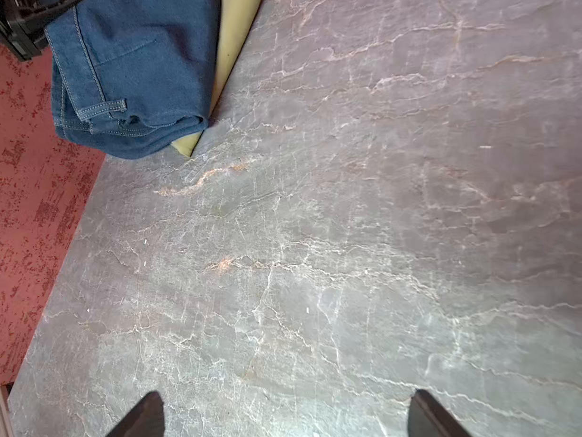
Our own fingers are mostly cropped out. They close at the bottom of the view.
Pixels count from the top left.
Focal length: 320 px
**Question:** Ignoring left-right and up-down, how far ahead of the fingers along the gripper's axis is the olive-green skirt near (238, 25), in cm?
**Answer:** Moving straight along its axis, the tool tip reaches the level of the olive-green skirt near (238, 25) after 39.4 centimeters.

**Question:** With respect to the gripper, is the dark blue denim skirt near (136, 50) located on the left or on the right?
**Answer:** Relative to my fingers, the dark blue denim skirt near (136, 50) is on my left.

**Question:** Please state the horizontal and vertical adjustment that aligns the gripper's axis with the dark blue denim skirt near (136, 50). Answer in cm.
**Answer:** To center the dark blue denim skirt near (136, 50) on the tool axis, the gripper moves 18.0 centimeters left and 9.8 centimeters up.

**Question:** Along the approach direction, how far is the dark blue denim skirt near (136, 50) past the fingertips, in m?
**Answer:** Ignoring sideways offset, the dark blue denim skirt near (136, 50) is ahead of the fingertips along the approach axis by 0.376 meters.

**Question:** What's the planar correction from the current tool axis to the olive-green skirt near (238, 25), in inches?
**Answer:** In gripper coordinates, pointing the fingers straight at the olive-green skirt near (238, 25) calls for a shift of 2.2 inches left and 4.8 inches up.

